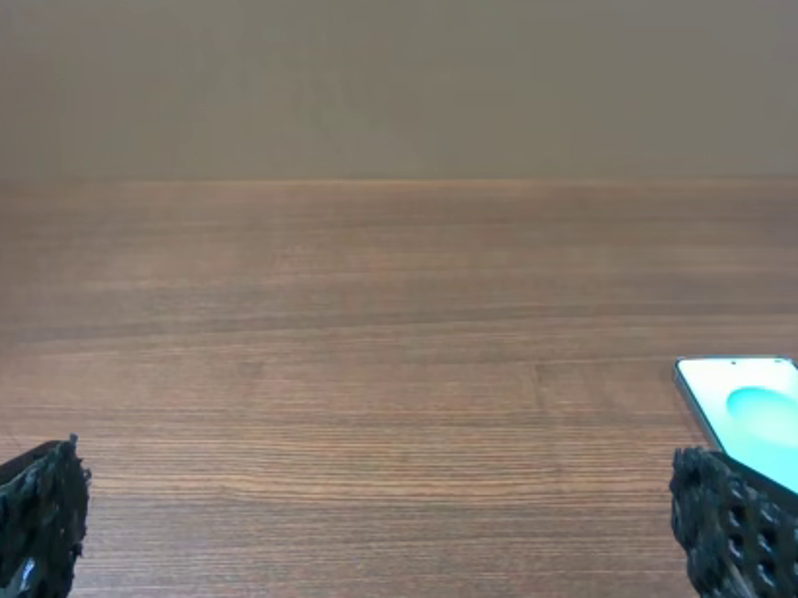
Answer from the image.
Depth-wise, along the approach, the phone lies in front of the fingers by 18 centimetres.
Laterally, the phone lies away from the gripper tips by 20 centimetres right.
